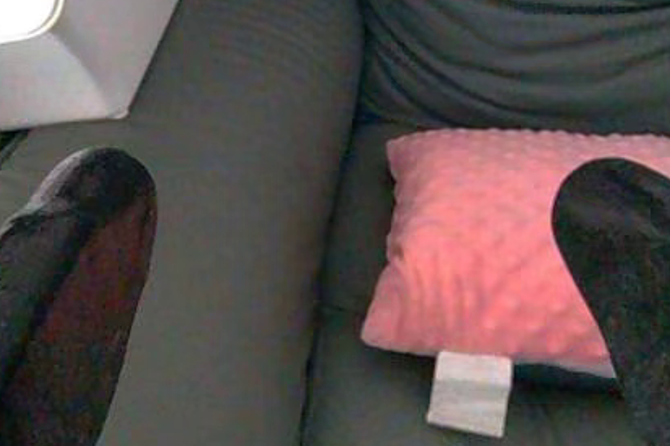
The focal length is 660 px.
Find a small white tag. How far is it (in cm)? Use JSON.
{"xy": [469, 391], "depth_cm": 39.4}
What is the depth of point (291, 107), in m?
0.506
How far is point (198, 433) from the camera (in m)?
0.324
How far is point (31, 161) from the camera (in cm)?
41.9
